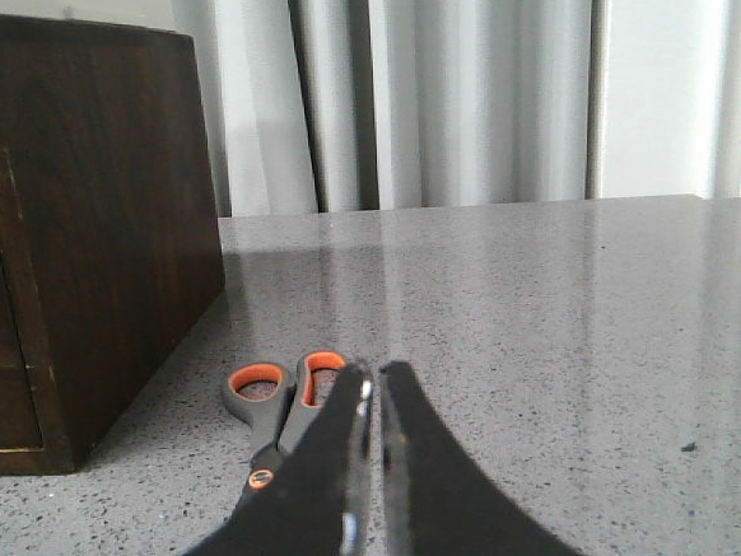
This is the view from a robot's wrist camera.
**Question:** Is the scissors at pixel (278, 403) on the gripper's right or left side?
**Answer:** Left

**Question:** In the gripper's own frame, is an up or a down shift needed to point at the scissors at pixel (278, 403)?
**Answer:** Down

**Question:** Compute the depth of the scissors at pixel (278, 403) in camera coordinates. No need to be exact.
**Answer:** Roughly 33 cm

